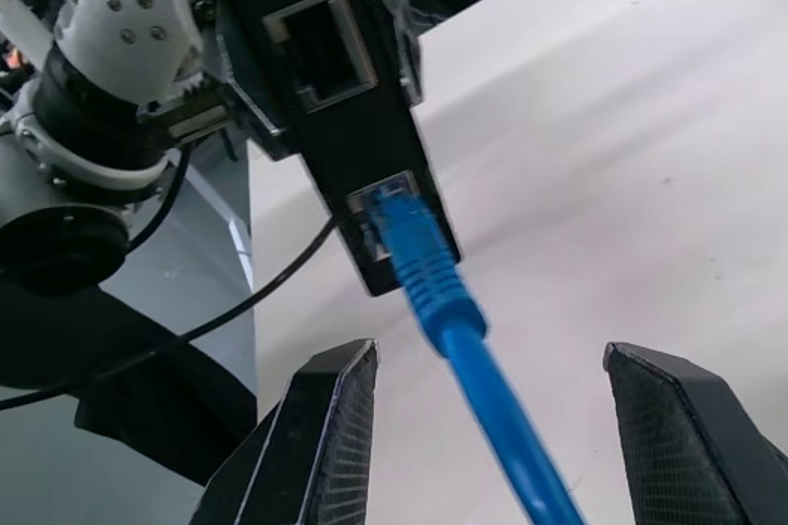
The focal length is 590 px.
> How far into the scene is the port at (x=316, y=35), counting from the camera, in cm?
about 11cm
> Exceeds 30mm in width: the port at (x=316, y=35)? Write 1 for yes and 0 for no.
0
